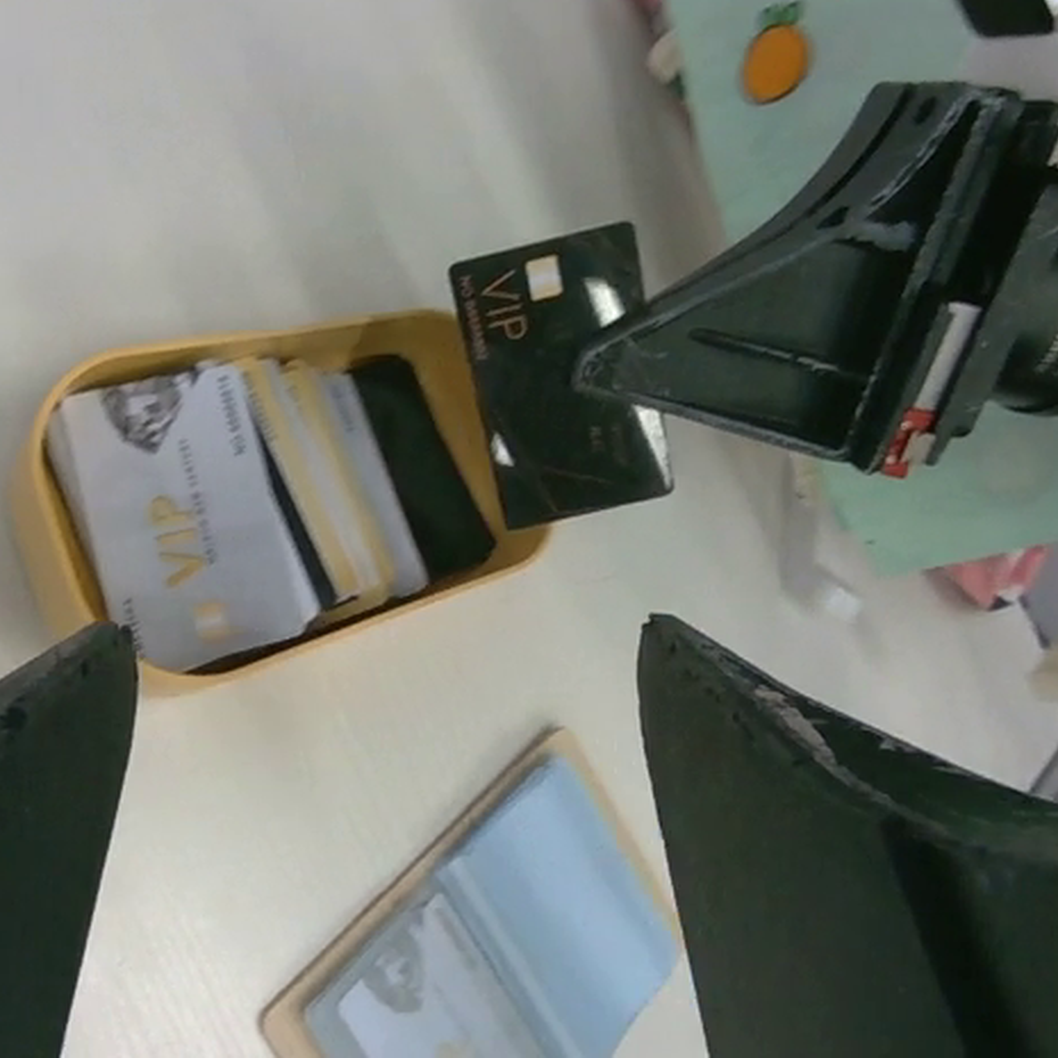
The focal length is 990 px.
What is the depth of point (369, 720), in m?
0.343
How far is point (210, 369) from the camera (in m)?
0.298
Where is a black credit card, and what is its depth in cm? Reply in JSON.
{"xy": [576, 449], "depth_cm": 29.3}
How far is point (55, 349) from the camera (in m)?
0.319
